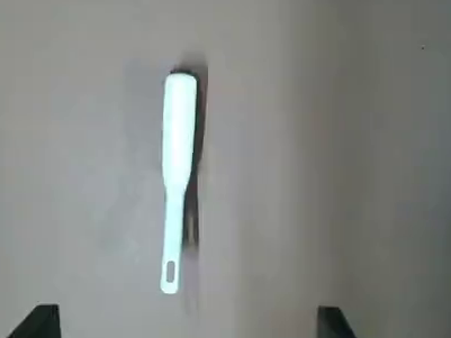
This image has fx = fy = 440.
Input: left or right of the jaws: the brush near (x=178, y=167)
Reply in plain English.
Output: Horizontally, the brush near (x=178, y=167) is offset from the gripper to the left.
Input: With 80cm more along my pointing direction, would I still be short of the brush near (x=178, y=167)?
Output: No.
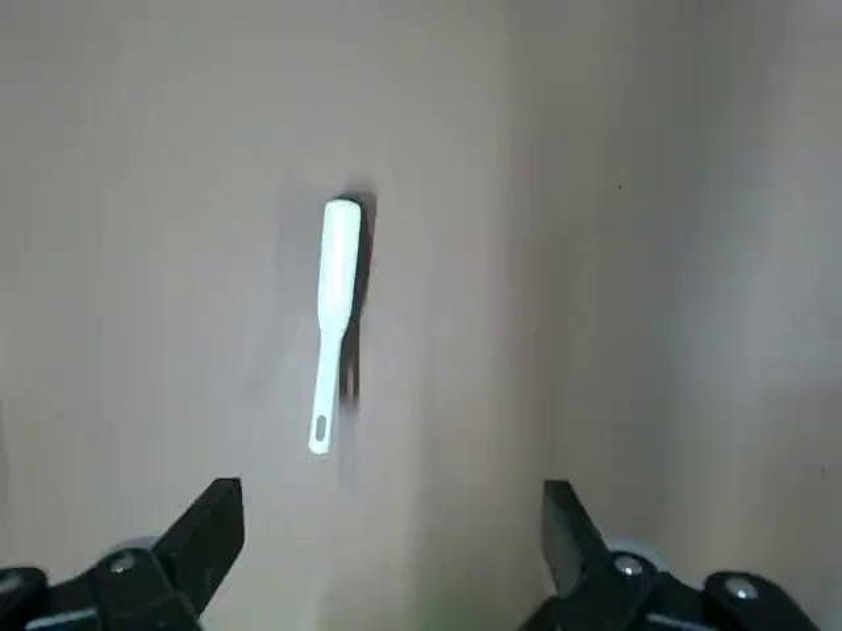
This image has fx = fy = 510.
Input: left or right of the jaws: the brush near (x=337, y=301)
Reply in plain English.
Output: Horizontally, the brush near (x=337, y=301) is offset from the gripper to the left.
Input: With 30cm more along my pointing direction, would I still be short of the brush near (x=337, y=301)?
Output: Yes.
